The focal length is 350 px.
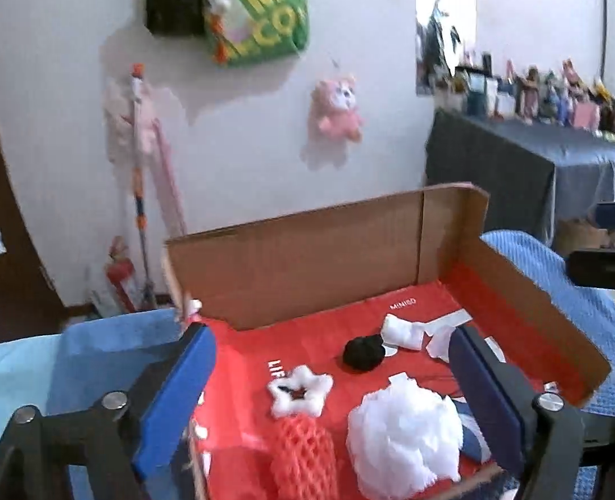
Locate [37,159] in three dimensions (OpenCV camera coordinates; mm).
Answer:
(-1095, -345, 1070)

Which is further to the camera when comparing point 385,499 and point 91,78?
point 91,78

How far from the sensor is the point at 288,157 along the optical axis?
1.32 metres

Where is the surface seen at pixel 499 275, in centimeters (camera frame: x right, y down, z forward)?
(22.6, 3.3, 37.1)

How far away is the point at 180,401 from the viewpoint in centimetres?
9.2

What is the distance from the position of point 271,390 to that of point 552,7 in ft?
6.54

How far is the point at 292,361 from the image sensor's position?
367 mm

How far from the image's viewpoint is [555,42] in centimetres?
121.5

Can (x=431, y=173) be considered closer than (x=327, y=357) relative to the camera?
No

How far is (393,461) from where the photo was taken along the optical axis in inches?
8.34

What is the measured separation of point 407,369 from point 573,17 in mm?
2036

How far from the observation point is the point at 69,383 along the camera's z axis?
33.2 cm

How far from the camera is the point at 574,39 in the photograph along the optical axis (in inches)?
47.68

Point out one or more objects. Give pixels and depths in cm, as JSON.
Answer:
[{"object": "pouf", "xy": [404, 441], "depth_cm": 21.7}]

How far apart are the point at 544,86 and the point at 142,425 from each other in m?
1.73

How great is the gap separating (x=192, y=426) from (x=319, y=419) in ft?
0.39

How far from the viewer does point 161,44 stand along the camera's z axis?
98.5cm

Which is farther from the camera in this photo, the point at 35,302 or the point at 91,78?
the point at 35,302
